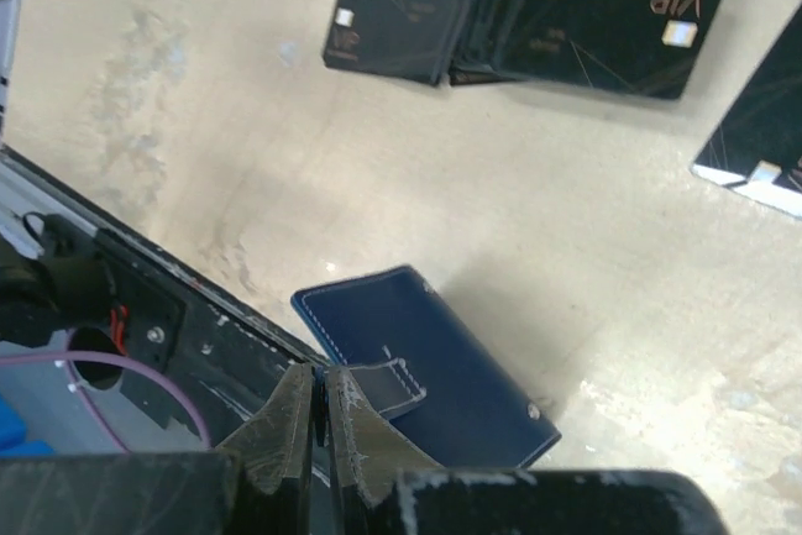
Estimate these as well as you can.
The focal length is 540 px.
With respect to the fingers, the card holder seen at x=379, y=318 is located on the right.
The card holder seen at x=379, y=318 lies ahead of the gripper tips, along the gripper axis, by 2.9 inches.
